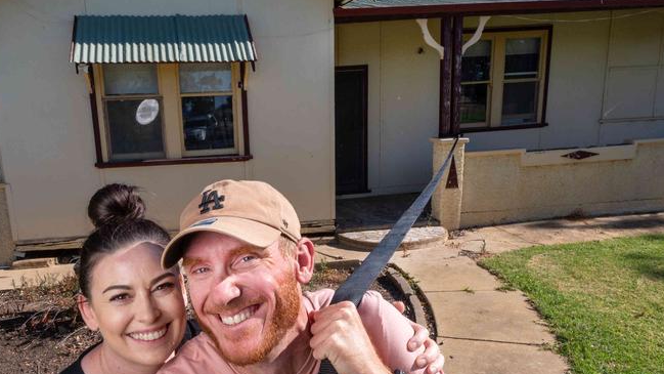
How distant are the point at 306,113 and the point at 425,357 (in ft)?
24.3

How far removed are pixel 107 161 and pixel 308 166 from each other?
128 inches

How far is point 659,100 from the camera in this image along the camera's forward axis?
13120 millimetres

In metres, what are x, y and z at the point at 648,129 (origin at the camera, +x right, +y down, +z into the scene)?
(6.87, -1.19, 13.10)

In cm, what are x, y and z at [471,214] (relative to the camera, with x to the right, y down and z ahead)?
(227, 51, 933)

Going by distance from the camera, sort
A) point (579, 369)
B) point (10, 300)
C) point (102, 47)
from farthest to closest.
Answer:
point (102, 47)
point (10, 300)
point (579, 369)

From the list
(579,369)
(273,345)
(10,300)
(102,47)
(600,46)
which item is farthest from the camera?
(600,46)

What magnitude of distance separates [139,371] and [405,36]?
1042 cm

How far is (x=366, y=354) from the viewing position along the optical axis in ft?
3.99

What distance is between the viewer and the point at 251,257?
55.2 inches

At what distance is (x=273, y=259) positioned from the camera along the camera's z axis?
1.43m

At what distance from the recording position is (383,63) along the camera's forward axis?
36.5 ft

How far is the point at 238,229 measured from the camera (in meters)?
1.36

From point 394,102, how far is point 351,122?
97cm

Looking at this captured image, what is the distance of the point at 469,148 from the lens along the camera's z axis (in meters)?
12.0

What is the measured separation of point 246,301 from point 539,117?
1201 centimetres

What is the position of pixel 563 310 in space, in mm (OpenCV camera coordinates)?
(2335, 1316, 5767)

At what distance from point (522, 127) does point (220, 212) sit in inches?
456

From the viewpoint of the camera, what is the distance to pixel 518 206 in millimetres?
9640

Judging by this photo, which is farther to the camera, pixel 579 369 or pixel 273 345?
pixel 579 369

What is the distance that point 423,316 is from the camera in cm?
565

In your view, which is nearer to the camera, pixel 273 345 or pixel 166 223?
pixel 273 345

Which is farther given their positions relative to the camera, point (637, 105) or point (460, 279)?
point (637, 105)
